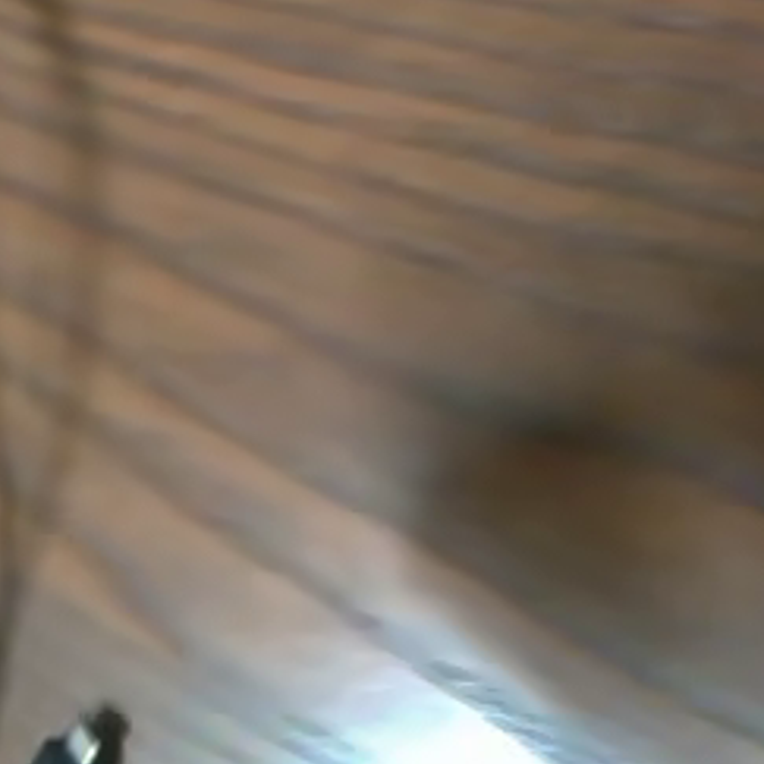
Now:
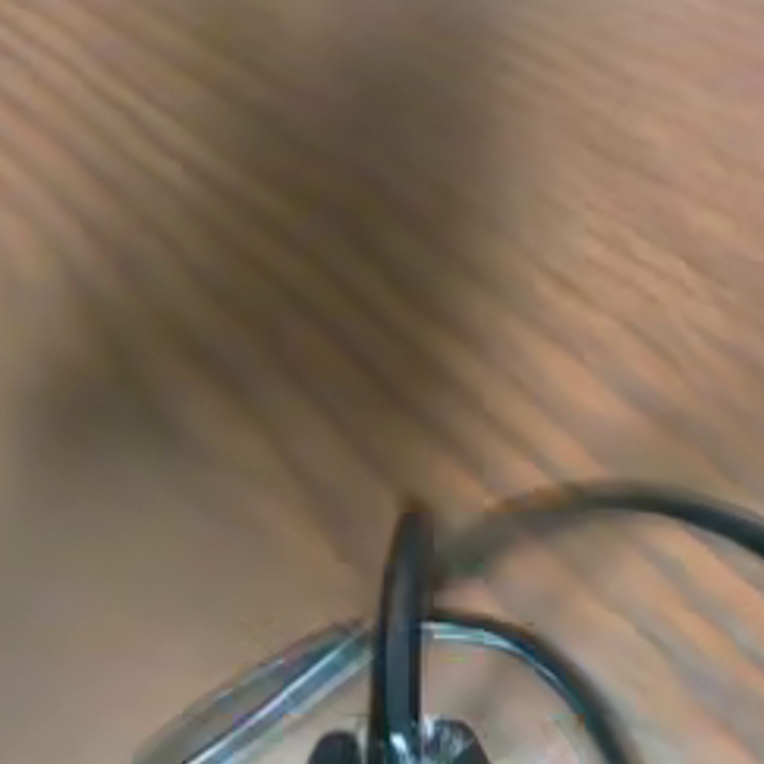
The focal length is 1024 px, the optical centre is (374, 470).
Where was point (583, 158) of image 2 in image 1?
out of view
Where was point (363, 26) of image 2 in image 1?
out of view
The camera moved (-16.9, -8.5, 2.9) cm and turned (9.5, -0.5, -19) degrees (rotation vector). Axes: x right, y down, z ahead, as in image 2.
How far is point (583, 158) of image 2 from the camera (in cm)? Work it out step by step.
In image 1: out of view, so can't triangulate
Estimated depth ≈ 23.2 cm
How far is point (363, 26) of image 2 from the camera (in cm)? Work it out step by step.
In image 1: out of view, so can't triangulate
Estimated depth ≈ 27.2 cm
